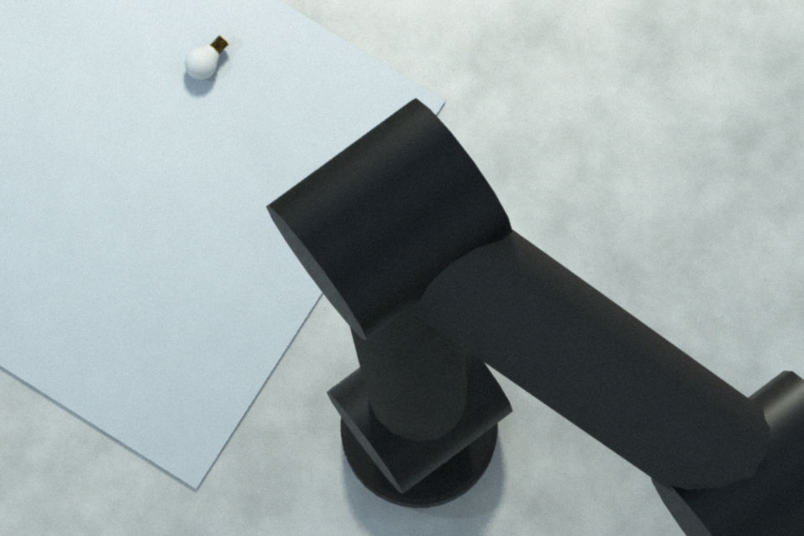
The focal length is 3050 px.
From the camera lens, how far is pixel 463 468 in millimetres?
2339

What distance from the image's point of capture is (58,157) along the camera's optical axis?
2418 millimetres

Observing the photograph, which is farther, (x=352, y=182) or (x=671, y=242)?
(x=671, y=242)

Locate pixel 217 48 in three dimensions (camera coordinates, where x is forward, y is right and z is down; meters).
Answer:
(2.417, -0.147, -0.174)

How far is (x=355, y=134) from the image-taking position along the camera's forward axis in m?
2.420

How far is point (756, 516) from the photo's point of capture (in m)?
1.739

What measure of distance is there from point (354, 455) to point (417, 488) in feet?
0.180

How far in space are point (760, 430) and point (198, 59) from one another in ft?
2.611

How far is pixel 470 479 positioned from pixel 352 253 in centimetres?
73.5

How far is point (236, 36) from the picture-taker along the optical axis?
95.87 inches

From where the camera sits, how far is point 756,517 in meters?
1.739

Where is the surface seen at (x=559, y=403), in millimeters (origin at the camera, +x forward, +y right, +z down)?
(1713, 88, 76)

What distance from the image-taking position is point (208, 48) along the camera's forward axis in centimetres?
241.3

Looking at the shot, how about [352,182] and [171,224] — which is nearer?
[352,182]

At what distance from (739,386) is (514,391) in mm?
176

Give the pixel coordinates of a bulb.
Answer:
(204, 59)

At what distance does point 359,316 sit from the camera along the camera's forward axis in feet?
5.383

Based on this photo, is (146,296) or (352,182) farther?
(146,296)
